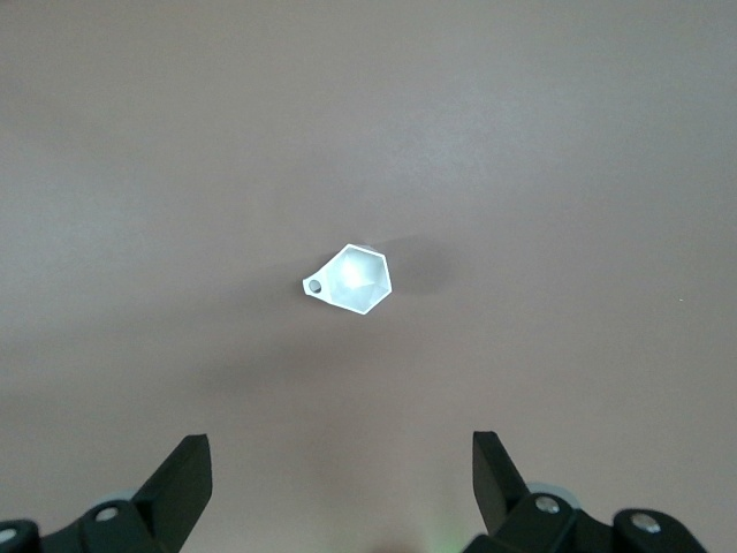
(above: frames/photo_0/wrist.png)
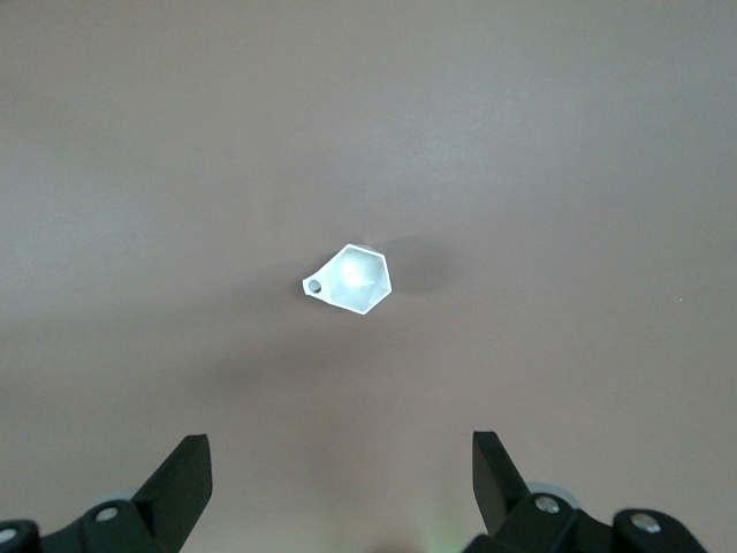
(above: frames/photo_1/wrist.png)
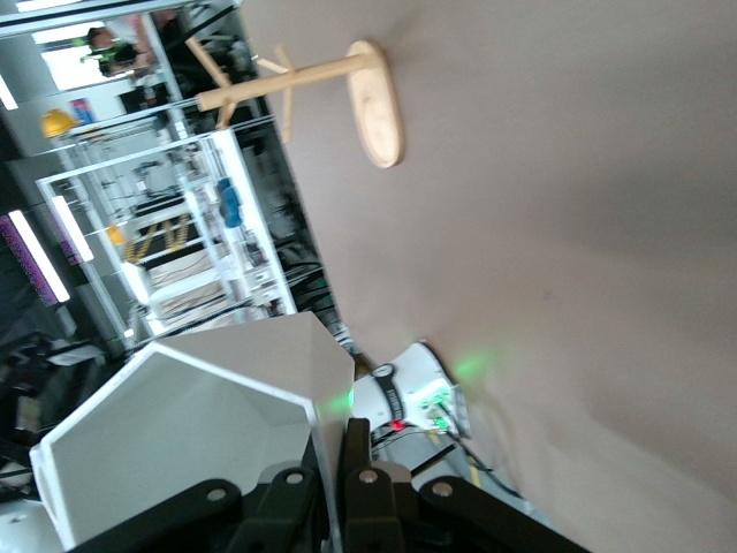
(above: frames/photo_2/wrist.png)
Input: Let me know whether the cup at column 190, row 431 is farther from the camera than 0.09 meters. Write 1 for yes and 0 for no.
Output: 1
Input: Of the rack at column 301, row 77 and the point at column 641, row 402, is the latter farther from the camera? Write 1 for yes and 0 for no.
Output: 0
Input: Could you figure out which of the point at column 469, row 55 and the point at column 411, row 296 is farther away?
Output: the point at column 411, row 296
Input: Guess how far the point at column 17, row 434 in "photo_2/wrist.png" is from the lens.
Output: 0.254 meters
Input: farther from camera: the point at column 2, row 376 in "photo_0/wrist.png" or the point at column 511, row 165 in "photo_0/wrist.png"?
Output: the point at column 2, row 376 in "photo_0/wrist.png"
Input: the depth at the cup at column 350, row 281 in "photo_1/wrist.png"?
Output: 0.620 meters
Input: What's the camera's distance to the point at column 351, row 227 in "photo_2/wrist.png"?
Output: 1.196 meters
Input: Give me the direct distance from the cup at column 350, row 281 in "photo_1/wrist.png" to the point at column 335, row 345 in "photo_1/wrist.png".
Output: 0.101 meters
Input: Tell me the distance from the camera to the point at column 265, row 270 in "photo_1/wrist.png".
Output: 0.637 meters
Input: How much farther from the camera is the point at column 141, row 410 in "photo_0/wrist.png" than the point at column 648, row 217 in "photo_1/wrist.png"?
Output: 0.097 meters
